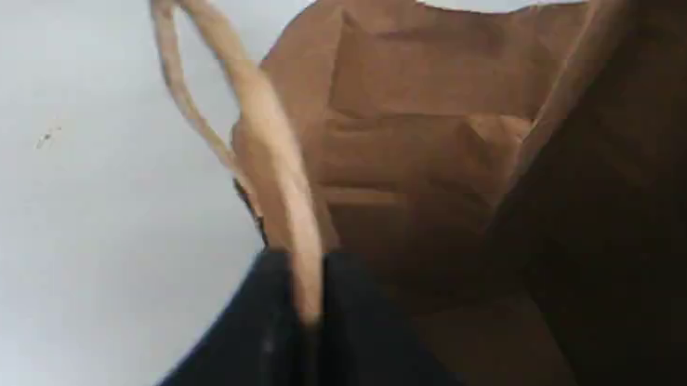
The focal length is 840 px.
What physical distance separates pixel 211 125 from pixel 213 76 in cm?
4.5

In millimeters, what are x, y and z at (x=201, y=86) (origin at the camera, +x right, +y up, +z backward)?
(-96, 72, -563)

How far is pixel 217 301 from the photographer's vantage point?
0.47 m

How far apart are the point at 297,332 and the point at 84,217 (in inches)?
16.49

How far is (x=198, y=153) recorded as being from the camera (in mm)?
530

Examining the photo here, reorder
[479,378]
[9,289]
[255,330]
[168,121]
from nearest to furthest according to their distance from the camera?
[255,330] → [479,378] → [9,289] → [168,121]

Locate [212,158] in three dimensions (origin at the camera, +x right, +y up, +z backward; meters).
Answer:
(-0.082, 0.021, -0.528)

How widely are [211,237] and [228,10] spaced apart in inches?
7.89

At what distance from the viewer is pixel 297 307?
103 mm

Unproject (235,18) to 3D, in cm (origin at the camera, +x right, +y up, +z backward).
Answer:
(-7.9, 12.8, -60.8)

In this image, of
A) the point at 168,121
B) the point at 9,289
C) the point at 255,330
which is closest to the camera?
the point at 255,330

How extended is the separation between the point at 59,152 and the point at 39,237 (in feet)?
0.21

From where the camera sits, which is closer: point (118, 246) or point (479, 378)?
point (479, 378)

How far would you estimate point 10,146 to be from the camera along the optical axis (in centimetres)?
52.5

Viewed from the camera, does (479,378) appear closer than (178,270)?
Yes

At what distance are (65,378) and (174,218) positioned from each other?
108 mm

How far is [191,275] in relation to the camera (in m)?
0.48

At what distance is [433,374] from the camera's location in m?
0.09

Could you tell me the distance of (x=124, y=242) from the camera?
48.8 cm

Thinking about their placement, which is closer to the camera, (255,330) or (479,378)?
(255,330)

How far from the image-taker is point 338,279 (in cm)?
10.6

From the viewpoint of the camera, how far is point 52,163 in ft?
1.70
